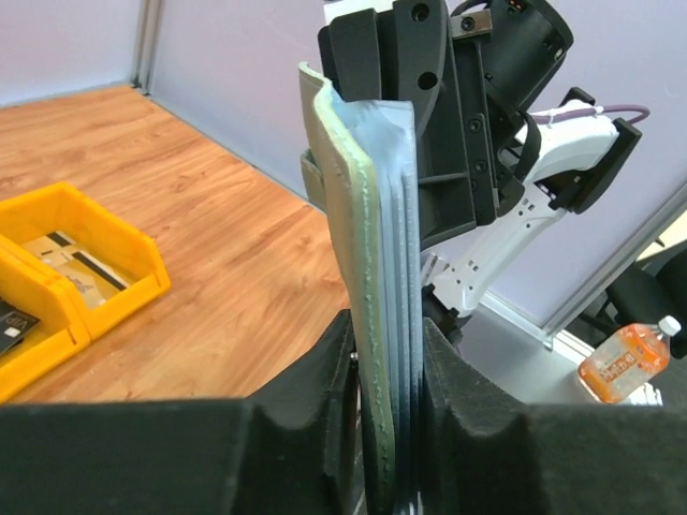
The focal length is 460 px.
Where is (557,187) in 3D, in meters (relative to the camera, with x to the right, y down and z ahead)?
(0.252, -0.083, 0.521)

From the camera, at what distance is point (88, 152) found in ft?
2.611

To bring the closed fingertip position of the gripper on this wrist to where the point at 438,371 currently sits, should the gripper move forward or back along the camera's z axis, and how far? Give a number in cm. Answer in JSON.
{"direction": "back", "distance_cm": 5.5}

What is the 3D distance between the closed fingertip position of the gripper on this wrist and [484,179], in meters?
0.090

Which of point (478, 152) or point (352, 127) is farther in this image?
point (478, 152)

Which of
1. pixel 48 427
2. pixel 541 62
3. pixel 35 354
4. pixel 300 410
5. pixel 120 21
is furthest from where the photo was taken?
pixel 120 21

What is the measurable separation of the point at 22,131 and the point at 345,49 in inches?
30.21

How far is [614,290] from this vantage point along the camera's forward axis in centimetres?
216.1

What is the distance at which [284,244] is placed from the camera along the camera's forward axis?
32.21 inches

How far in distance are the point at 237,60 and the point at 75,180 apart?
395 millimetres

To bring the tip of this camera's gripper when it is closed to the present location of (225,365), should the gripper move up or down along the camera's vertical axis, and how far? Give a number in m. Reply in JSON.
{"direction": "down", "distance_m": 0.117}

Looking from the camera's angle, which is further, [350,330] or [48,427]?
[350,330]

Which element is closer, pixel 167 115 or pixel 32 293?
pixel 32 293

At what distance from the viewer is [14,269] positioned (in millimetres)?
512

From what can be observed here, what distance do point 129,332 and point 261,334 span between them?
16.2 cm

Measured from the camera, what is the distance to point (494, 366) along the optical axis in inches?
31.55

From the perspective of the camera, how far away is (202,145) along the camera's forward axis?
939mm

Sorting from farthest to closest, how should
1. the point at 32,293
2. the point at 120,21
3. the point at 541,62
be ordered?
1. the point at 120,21
2. the point at 32,293
3. the point at 541,62

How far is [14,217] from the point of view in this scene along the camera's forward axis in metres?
0.580

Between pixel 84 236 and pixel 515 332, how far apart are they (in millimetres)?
753

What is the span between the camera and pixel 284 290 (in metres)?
0.740

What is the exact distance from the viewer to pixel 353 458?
0.379 ft

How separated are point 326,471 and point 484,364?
30.77 inches

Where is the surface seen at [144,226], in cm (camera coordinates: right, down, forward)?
(-29.4, -4.5, 72.5)

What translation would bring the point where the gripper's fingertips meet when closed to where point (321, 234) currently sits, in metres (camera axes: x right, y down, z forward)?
(-0.055, -0.063, 0.732)

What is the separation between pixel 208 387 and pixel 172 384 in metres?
0.041

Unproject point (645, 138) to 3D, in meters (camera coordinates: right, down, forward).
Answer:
(0.492, -0.194, 0.704)
